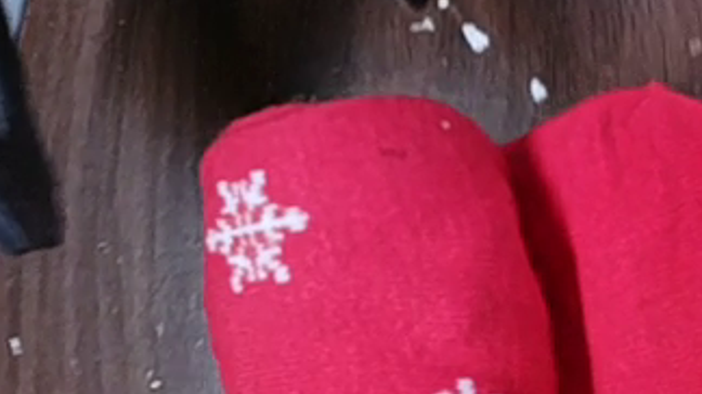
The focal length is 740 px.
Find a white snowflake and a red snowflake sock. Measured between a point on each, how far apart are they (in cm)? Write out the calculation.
White snowflake: pixel (250, 234), depth ≈ 8.5 cm
Red snowflake sock: pixel (380, 323), depth ≈ 7.6 cm
Offset in the image plane ≈ 1.7 cm
Depth offset = 8.5 - 7.6 = 0.9 cm
Total distance = √(offset in the image plane² + depth offset²) = √(1.7² + 0.9²) = 1.9 cm
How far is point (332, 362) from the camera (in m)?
0.076
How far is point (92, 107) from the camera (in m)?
0.157
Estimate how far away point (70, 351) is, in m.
0.141
